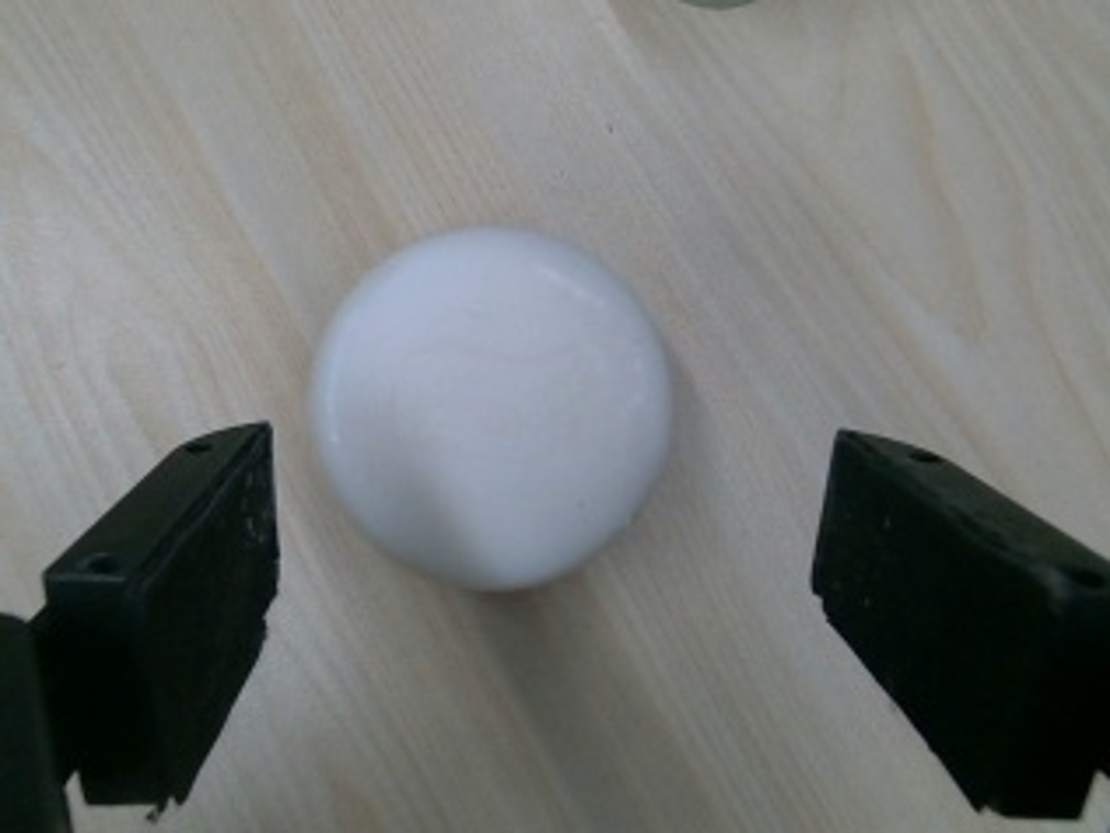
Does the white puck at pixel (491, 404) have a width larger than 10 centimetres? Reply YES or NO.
NO
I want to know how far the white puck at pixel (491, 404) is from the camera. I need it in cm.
The white puck at pixel (491, 404) appears at a camera distance of 13.2 centimetres.
